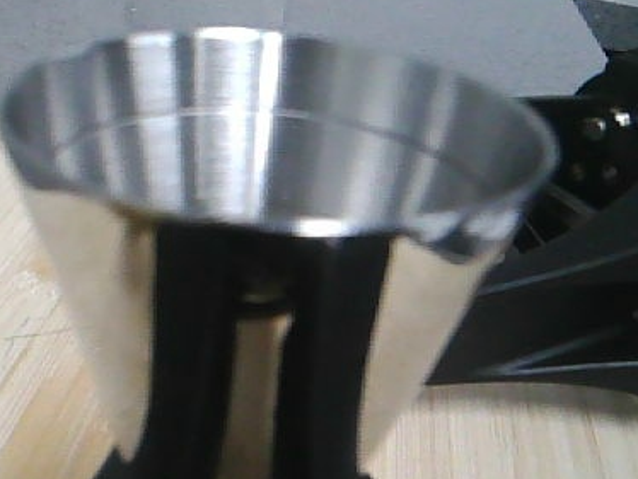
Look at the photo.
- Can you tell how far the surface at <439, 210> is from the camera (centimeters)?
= 8.3
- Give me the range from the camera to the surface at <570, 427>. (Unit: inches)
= 8.9
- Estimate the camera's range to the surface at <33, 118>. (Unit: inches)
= 2.9
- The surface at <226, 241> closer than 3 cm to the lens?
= No.
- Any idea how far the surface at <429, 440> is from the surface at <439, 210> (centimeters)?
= 13.9
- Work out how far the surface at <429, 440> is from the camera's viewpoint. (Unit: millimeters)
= 210
